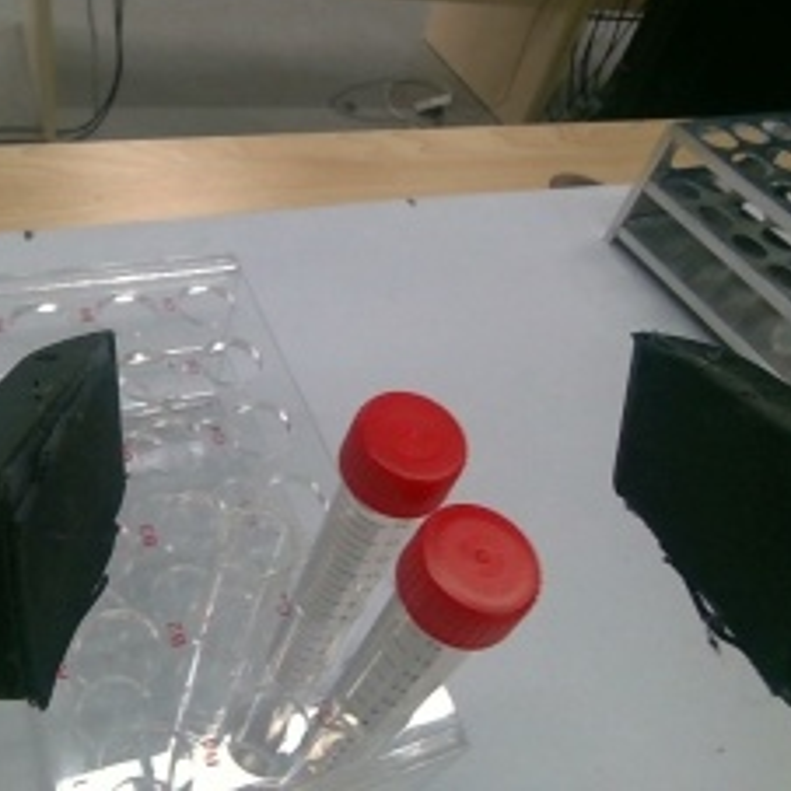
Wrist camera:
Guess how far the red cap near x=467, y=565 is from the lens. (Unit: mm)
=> It's 118 mm away.
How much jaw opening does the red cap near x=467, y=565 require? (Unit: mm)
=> Around 20 mm, I'd say.
